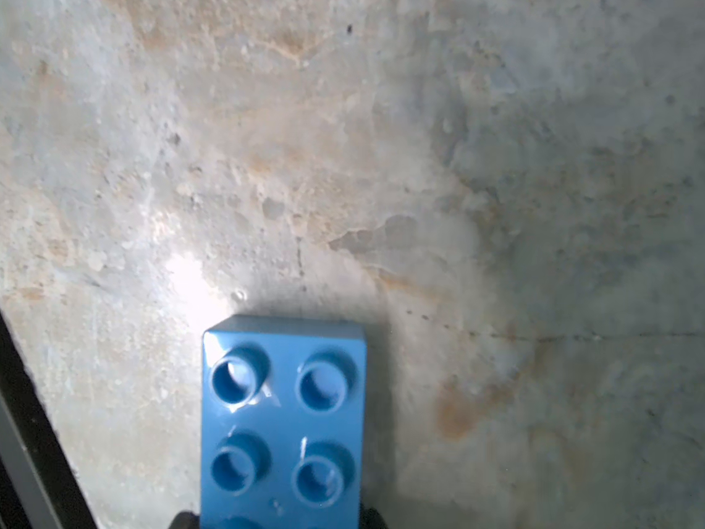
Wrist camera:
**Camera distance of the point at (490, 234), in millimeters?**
93 millimeters

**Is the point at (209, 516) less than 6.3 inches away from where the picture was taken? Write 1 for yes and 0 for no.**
1

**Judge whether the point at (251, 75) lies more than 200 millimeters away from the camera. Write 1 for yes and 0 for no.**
0

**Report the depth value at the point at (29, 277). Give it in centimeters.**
8.8 centimeters

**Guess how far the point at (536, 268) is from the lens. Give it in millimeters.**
94 millimeters

